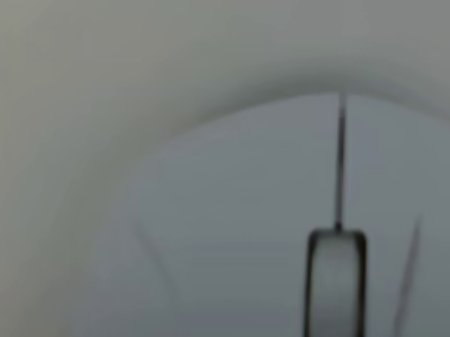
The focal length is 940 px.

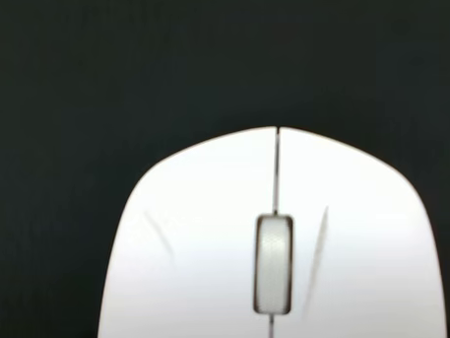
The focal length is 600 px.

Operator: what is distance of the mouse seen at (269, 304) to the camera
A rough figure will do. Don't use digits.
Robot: Ten centimetres
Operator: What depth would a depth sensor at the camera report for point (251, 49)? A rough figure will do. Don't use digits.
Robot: Eleven centimetres
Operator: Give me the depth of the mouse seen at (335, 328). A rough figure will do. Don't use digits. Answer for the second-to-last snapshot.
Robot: Ten centimetres
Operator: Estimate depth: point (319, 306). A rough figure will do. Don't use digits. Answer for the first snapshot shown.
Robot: Ten centimetres
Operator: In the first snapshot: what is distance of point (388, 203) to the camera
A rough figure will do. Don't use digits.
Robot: Ten centimetres
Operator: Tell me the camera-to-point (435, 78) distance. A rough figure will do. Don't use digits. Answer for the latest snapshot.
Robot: Eleven centimetres
